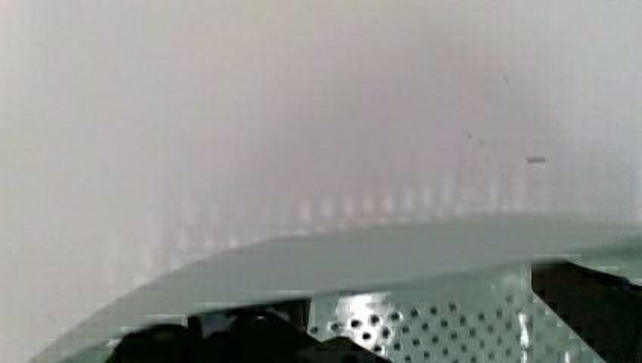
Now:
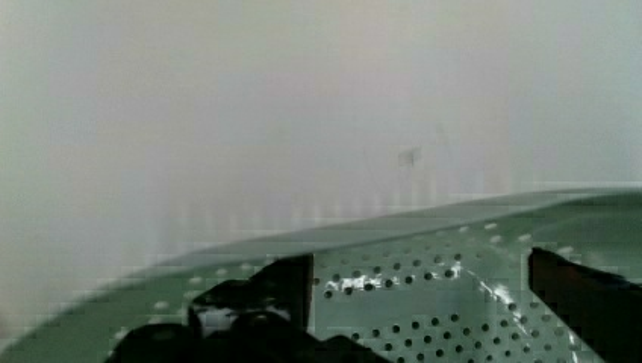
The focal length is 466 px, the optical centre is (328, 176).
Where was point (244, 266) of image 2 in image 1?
out of view
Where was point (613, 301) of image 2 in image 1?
on the gripper
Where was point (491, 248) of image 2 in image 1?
out of view
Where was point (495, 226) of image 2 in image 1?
out of view
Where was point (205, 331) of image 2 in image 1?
on the gripper
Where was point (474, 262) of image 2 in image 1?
out of view
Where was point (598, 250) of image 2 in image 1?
out of view
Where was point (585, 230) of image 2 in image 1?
out of view
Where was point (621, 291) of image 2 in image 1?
on the gripper
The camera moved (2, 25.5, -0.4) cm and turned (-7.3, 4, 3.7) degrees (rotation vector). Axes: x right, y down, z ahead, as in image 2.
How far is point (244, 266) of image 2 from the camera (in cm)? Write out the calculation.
Same point in image 1: out of view, so can't triangulate
Depth by eye ~ 20.6 cm
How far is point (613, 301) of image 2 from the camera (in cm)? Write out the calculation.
Same point in image 1: it moves with the camera, so can't triangulate
Depth by eye ~ 12.3 cm
